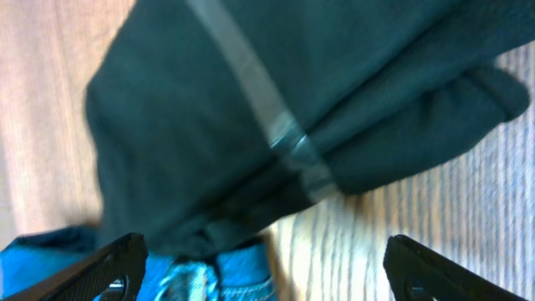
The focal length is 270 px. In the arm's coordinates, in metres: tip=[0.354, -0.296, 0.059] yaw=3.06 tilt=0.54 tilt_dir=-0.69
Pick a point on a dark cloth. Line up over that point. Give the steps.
Dark cloth: at (398, 95)
Going straight down, the gripper lands at: (317, 197)
Offset right in the image ≈ 0.039 m
Offset up in the image ≈ 0.054 m
Image right, in the arm's axes = (cos(yaw), sin(yaw)) = (cos(3.06), sin(3.06)) = (-0.997, 0.082)
Image up, in the arm's axes = (-sin(yaw), cos(yaw)) = (-0.082, -0.997)
Move = offset right * image right + offset up * image up = 0.039 * (-0.997, 0.082) + 0.054 * (-0.082, -0.997) = (-0.043, -0.051) m
New position = tip + move = (0.354, -0.296) + (-0.043, -0.051) = (0.311, -0.347) m
Distance to move = sqrt((-0.043)^2 + (-0.051)^2) = 0.067 m
Lined up before the move (within 0.02 m)? 0.067 >= 0.02, so no
